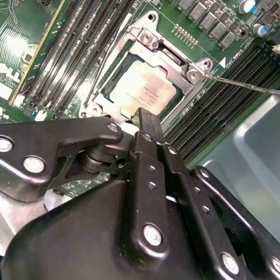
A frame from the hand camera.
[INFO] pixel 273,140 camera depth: 18.4 cm.
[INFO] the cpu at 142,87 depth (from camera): 18.3 cm.
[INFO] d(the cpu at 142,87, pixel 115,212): 12.8 cm.
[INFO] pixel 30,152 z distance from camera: 7.0 cm.
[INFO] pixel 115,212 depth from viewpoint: 7.3 cm.
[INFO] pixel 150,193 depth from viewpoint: 7.8 cm.
